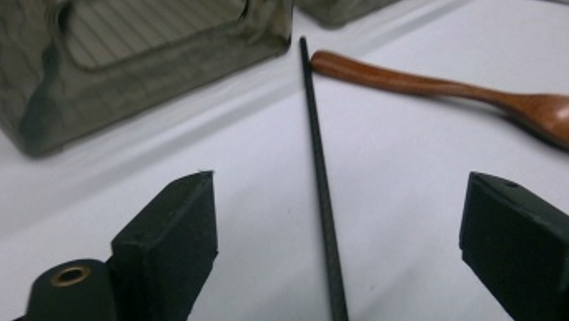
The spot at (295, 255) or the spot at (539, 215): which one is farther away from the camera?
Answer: spot at (295, 255)
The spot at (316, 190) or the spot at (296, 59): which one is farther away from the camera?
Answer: spot at (296, 59)
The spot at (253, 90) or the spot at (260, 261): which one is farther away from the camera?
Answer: spot at (253, 90)
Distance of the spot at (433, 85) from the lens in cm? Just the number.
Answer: 19.6
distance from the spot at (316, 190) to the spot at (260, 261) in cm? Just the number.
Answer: 4.1
